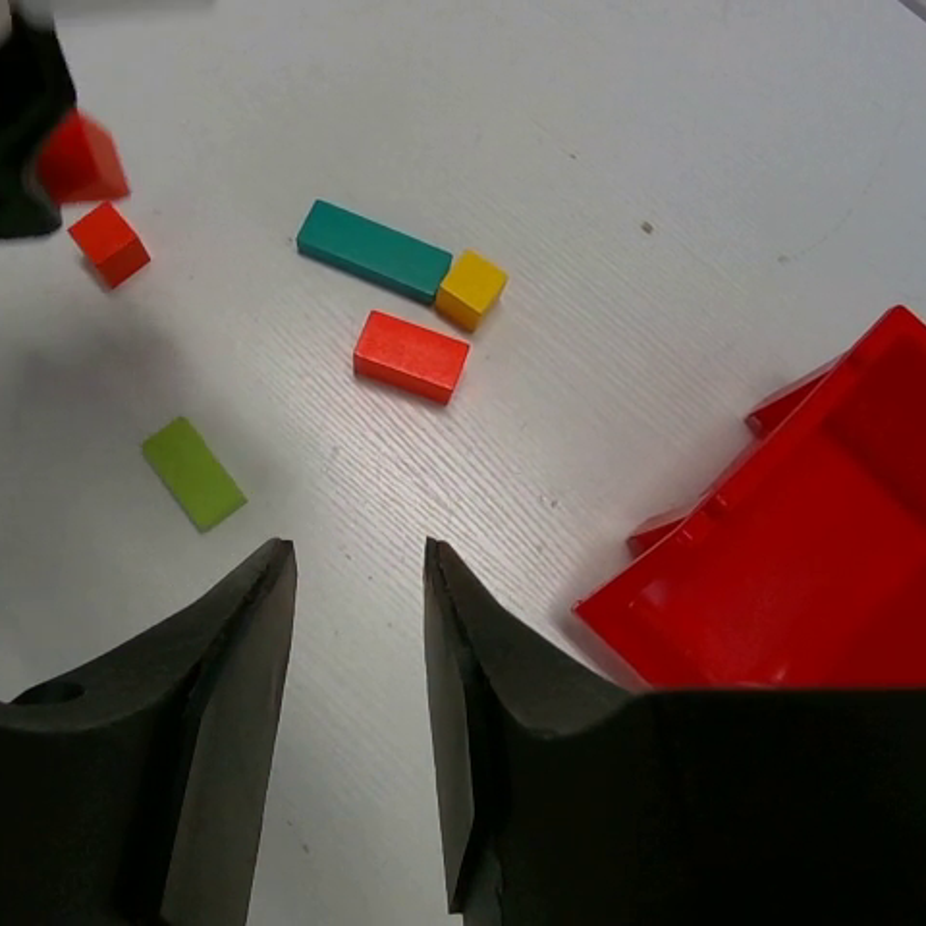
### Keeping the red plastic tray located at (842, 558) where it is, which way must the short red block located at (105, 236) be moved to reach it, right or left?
Right

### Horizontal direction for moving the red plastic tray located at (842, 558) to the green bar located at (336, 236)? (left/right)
Left

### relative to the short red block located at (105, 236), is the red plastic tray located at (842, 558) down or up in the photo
Down

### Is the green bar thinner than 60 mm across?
Yep

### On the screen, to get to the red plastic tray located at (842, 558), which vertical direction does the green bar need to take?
Down

